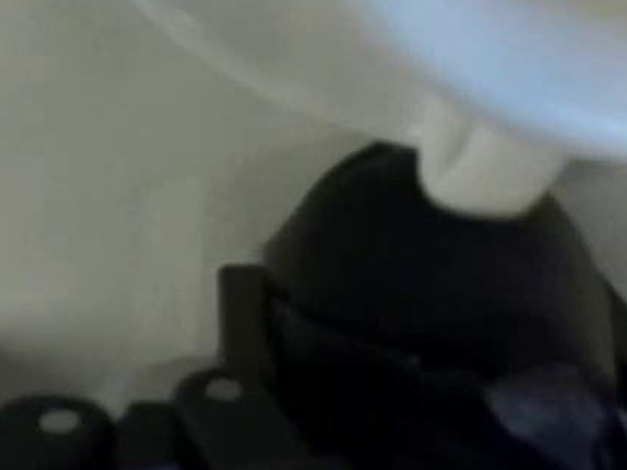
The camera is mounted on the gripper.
Comparing how far pixel <240, 54> and pixel <224, 319> are from the camera, the farther is pixel <224, 319>.
Comparing how far pixel <572, 301> and pixel <621, 255> are from the camera, the farther is pixel <621, 255>.
Comparing how far pixel <461, 246> and pixel <97, 368> are from the camera, the farther is pixel <97, 368>.
Pixel <620, 237> is at a depth of 17.4 centimeters.
